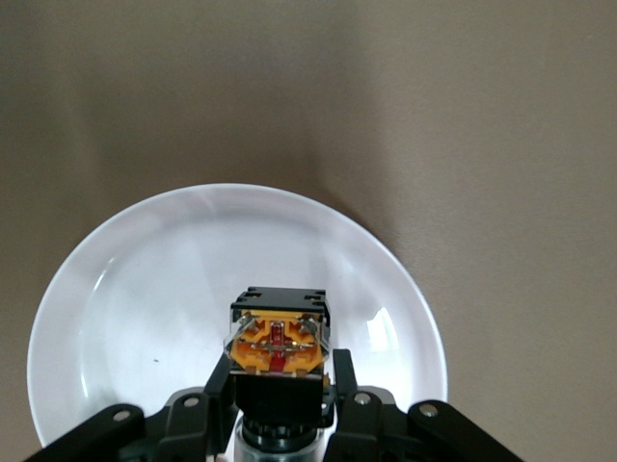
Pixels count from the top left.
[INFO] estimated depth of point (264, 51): 16.0cm.
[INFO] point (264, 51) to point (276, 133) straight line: 3.5cm.
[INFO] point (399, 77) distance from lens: 16.0cm.
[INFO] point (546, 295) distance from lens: 17.2cm.
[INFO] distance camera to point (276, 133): 16.5cm.
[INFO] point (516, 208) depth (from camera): 16.7cm.
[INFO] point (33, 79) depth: 16.4cm.
